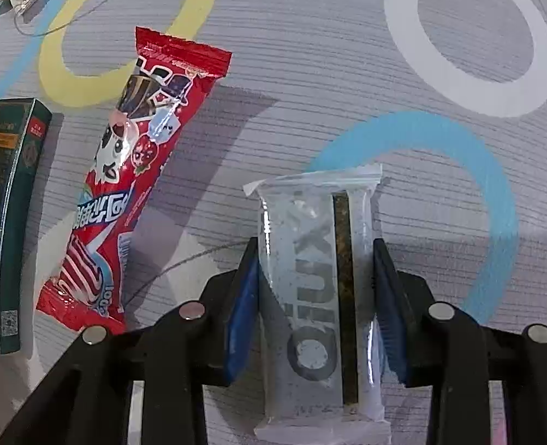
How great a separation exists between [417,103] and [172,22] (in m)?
0.120

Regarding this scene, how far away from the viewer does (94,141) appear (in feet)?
0.431

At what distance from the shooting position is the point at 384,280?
0.301ft

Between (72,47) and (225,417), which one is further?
(72,47)

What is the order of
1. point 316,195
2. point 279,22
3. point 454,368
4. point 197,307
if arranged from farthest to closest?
point 279,22 → point 316,195 → point 197,307 → point 454,368

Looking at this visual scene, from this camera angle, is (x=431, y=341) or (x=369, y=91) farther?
(x=369, y=91)

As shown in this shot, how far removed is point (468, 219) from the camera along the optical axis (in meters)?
0.117

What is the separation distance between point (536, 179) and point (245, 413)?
0.157 meters

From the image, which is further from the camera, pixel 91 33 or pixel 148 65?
pixel 91 33

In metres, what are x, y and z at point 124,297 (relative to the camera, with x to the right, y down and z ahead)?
(-0.060, 0.032, 0.124)

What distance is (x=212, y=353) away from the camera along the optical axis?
0.072 m

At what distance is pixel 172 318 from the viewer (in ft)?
0.254

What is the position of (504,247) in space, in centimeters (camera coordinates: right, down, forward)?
(9.3, 1.4, 11.4)

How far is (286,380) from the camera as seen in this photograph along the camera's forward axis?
0.337 feet

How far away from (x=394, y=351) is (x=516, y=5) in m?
0.191

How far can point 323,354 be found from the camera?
100mm

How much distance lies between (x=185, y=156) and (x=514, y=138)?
0.142 meters

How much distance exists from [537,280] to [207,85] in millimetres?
156

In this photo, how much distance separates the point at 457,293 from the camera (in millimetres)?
115

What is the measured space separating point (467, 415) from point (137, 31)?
0.473 feet

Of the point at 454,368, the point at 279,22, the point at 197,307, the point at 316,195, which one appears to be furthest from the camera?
the point at 279,22

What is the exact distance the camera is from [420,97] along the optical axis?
123 millimetres

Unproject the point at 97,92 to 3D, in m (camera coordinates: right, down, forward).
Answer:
(-0.085, -0.056, 0.134)
